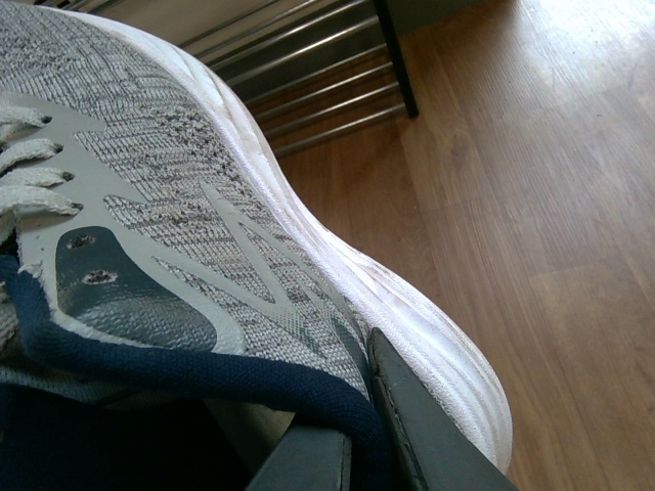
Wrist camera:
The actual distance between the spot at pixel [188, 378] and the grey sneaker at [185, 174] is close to 6.5cm.
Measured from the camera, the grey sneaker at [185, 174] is 10.9cm away.
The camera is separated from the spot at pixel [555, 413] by 43.6cm.
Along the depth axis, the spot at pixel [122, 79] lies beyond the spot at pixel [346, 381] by 5.5cm.
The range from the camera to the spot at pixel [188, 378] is 6.0cm.
